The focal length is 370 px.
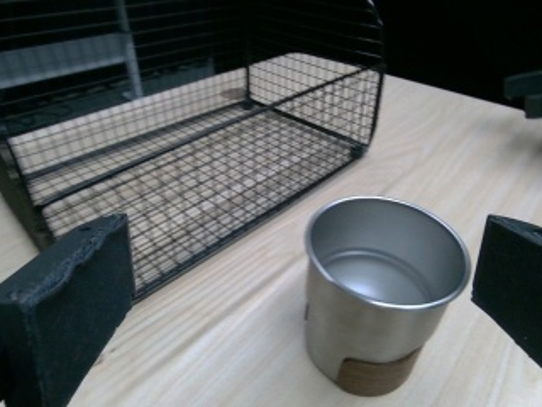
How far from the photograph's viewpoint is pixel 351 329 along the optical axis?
169mm

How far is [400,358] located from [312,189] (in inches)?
7.92

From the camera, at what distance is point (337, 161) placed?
403mm

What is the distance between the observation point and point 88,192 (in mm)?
350

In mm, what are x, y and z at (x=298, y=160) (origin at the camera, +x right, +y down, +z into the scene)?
(31, -48, 406)

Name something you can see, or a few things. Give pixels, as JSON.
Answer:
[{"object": "cup", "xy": [381, 294]}]

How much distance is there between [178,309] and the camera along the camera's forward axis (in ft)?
0.813

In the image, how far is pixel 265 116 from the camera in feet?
1.630

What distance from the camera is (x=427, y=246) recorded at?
8.14 inches

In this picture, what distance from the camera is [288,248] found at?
11.70 inches

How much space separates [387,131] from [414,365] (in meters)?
0.338

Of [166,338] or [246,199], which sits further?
[246,199]

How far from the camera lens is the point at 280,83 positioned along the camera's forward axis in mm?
609

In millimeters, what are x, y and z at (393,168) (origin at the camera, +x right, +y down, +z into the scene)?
(134, -38, 400)

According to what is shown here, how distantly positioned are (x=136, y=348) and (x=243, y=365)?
6.6cm

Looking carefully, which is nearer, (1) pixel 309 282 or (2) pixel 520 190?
(1) pixel 309 282

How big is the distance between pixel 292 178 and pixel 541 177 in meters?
0.266

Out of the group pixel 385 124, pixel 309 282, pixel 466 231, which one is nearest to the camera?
pixel 309 282
